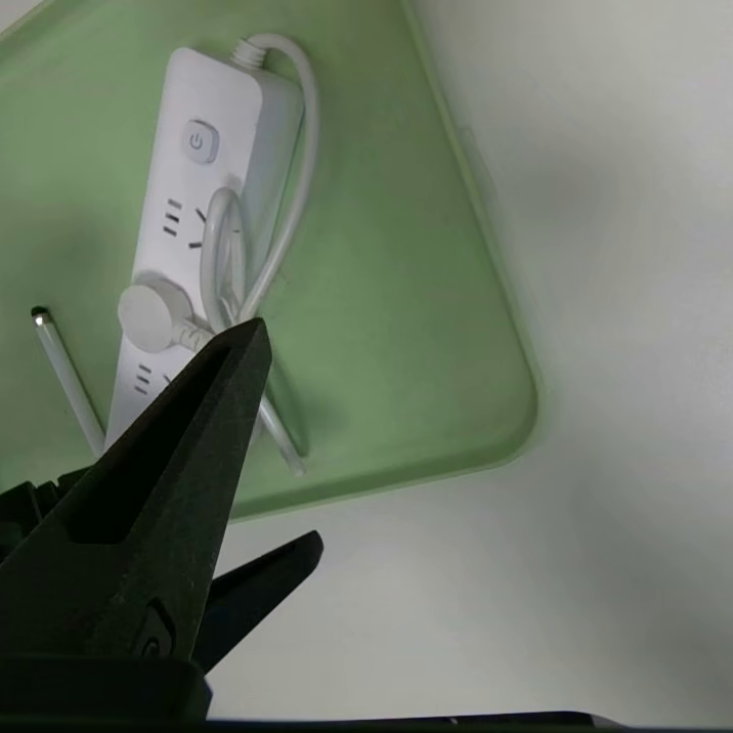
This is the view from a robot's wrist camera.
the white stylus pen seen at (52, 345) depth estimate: 379 mm
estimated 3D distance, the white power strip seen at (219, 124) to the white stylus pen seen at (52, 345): 192 mm
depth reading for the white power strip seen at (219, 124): 273 mm
